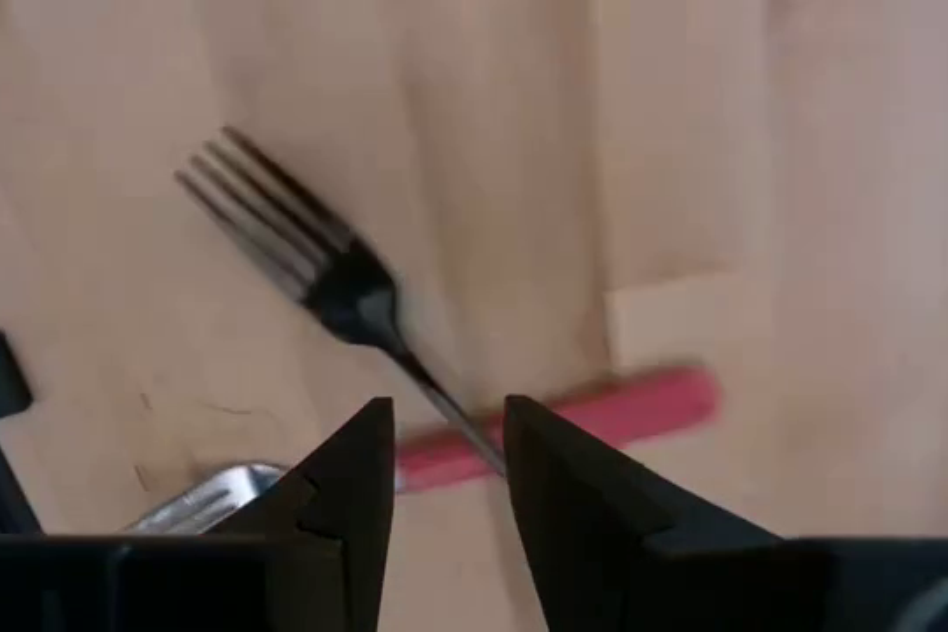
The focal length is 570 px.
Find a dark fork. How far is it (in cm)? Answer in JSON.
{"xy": [318, 260], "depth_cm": 15.2}
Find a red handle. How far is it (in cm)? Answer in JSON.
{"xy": [664, 402], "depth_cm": 16.3}
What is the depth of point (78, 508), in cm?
18.4
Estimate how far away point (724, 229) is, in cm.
15.0
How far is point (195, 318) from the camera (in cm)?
16.2
